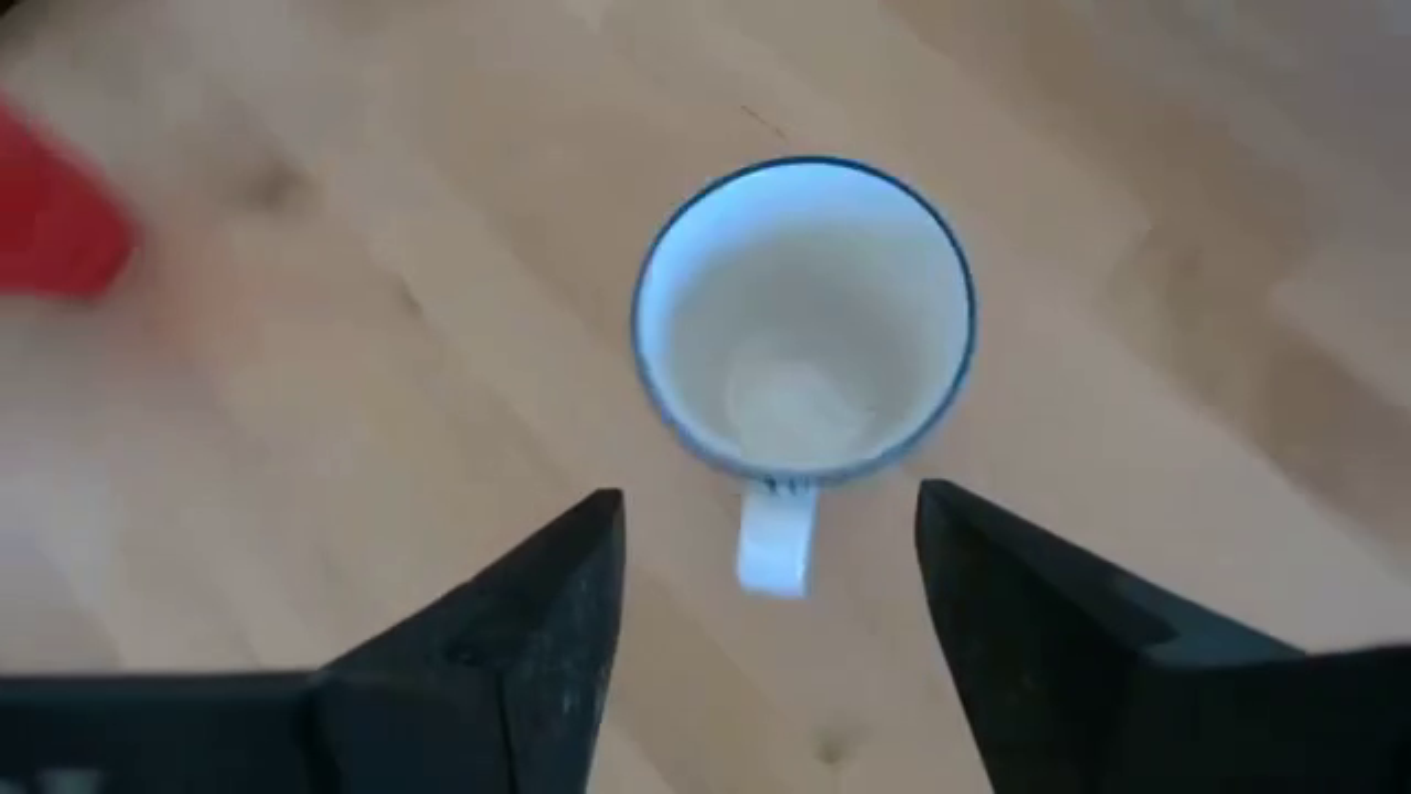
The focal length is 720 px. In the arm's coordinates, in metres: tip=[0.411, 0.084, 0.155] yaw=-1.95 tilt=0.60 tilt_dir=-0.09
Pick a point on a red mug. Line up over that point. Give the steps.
Red mug: at (67, 228)
Going straight down, the gripper lands at: (821, 540)
Error right in the picture ~ -0.307 m
Error up in the picture ~ 0.125 m
Picture right, in the arm's axes = (cos(yaw), sin(yaw)) = (cos(-1.95), sin(-1.95)) = (-0.370, -0.929)
Picture up, in the arm's axes = (-sin(yaw), cos(yaw)) = (0.929, -0.370)
Move = error right * picture right + error up * picture up = -0.307 * (-0.370, -0.929) + 0.125 * (0.929, -0.370) = (0.230, 0.239) m
Target = tip + move = (0.411, 0.084) + (0.230, 0.239) = (0.641, 0.323) m
Length of the move = sqrt(0.230**2 + 0.239**2) = 0.332 m
Lined up before moving (within 0.02 m)? 0.332 >= 0.02, so no
